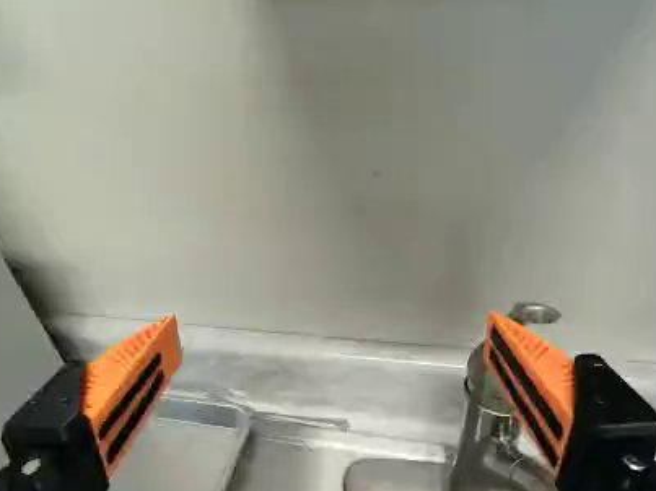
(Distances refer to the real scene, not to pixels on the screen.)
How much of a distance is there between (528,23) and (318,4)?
150 mm

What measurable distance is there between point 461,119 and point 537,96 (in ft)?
0.184

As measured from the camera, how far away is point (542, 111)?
0.293 metres

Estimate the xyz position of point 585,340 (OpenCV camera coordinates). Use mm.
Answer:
(261, 97, 395)

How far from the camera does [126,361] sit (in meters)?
0.141

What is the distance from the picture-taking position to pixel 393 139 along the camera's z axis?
32.6 centimetres

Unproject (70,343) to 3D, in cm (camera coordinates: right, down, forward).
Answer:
(-33.9, 13.0, 51.5)

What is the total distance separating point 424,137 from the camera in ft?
1.050

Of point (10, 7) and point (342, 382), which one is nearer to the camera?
point (10, 7)

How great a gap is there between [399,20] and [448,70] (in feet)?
0.170

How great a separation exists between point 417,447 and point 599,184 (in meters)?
0.323

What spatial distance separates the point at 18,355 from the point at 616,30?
0.610 meters

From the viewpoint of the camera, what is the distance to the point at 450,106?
303 millimetres

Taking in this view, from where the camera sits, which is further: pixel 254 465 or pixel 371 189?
pixel 254 465

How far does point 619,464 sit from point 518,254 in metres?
0.279

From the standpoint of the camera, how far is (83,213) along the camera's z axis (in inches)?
17.04

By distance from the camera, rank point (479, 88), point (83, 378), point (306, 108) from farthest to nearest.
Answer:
point (306, 108) > point (479, 88) > point (83, 378)

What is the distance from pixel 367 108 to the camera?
31.6 cm

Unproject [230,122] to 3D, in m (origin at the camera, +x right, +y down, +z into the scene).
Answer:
(-0.088, -0.110, 0.345)

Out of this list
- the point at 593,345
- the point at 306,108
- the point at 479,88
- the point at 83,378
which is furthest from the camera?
the point at 593,345

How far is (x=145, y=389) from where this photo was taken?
15.4 centimetres

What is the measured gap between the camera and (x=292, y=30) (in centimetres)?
29.6

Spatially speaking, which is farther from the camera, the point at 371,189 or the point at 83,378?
the point at 371,189
